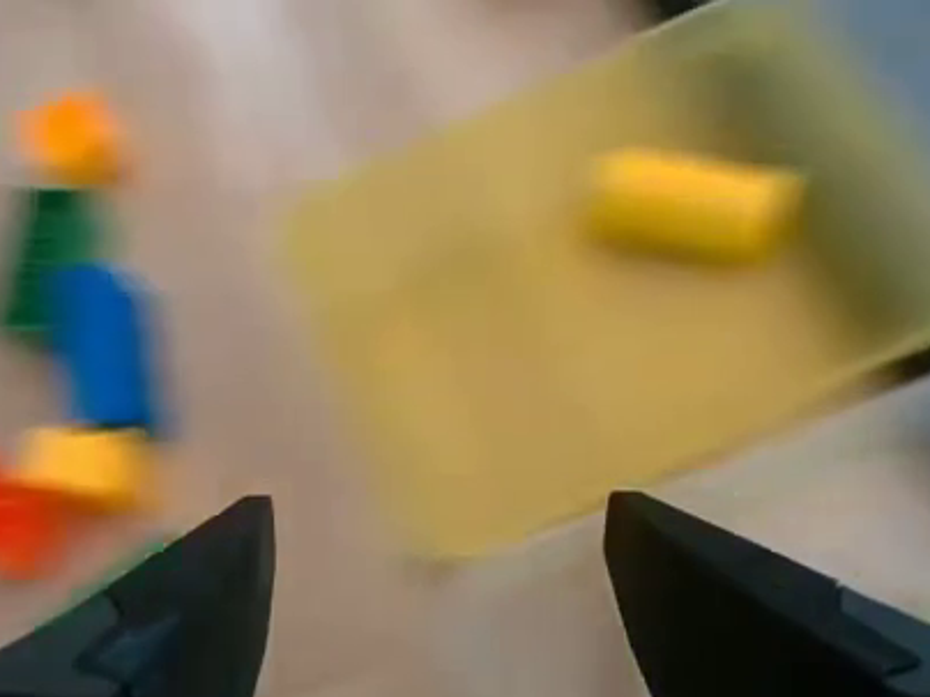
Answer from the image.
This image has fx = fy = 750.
**Question:** If image x increased to the left instead, would the x of the green block at [56, 242] minus the x of the yellow block at [691, 205] be positive or negative?
**Answer:** Positive.

**Question:** Sorting the yellow block at [691, 205] and the green block at [56, 242] by pixel x in ascending order, which comes first, the yellow block at [691, 205] or the green block at [56, 242]?
**Answer:** The green block.

